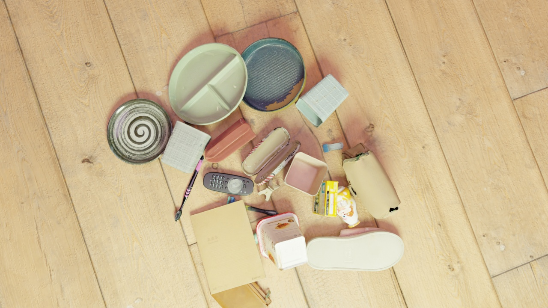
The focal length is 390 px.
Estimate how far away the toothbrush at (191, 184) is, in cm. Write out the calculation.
Edges: (203, 155), (175, 221)
Physical span across the line of sight ≈ 19.0 cm
Span in the image = √((203 - 175)² + (221 - 155)²) = 72 px
Depth = focal length × physical span / span in the image = 390 × 19.0 / 72 = 102.9 cm
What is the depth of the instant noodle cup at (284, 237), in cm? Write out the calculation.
Edges: (272, 216), (290, 268)
Physical span across the line of sight ≈ 14.0 cm
Span in the image = √((290 - 272)² + (268 - 216)²) = 55 px
Depth = focal length × physical span / span in the image = 390 × 14.0 / 55 = 99.3 cm
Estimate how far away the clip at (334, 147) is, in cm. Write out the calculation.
Edges: (322, 148), (343, 145)
Physical span across the line of sight ≈ 5.9 cm
Span in the image = √((343 - 322)² + (148 - 145)²) = 21 px
Depth = focal length × physical span / span in the image = 390 × 5.9 / 21 = 109.6 cm
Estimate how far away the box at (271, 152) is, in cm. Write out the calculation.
Edges: (246, 175), (288, 132)
Physical span across the line of sight ≈ 15.8 cm
Span in the image = √((288 - 246)² + (175 - 132)²) = 60 px
Depth = focal length × physical span / span in the image = 390 × 15.8 / 60 = 102.7 cm
